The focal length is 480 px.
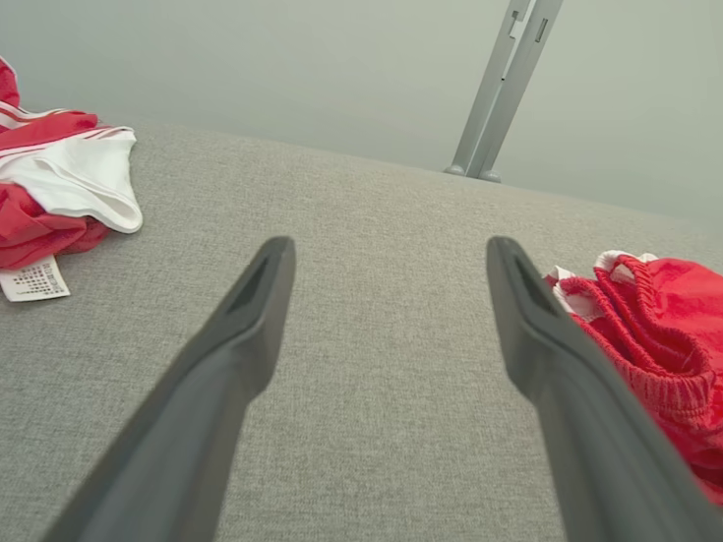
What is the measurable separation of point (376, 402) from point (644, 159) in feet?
2.677

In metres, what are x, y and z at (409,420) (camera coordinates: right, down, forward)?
(0.023, 0.070, 0.234)

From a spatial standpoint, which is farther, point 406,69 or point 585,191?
point 585,191

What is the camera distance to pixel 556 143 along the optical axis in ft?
2.625

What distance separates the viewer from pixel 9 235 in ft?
0.717

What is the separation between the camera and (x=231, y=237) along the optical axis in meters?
0.307

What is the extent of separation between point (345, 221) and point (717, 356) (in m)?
0.234

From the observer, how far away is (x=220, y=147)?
41.5 centimetres

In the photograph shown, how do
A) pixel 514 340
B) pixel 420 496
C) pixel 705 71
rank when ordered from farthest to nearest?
pixel 705 71 → pixel 420 496 → pixel 514 340

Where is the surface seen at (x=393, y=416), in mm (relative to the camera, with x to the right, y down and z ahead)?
(16, 68, 234)

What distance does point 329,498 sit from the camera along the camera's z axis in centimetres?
20.2

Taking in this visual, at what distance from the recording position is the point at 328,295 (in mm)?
284

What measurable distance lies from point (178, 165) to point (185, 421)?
1.099 ft

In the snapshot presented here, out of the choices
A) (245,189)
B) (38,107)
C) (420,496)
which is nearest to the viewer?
(420,496)

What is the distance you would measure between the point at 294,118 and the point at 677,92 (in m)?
0.632

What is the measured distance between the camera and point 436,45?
68.2 centimetres

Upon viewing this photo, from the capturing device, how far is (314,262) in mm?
305

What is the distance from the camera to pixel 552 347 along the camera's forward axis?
7.5 centimetres

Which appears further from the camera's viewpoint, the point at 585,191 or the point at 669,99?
the point at 585,191

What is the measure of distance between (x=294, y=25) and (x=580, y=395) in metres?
0.698

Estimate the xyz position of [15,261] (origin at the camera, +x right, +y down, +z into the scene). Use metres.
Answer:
(-0.165, -0.005, 0.232)

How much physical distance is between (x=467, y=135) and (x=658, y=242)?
397mm

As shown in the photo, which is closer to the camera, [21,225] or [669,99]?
[21,225]
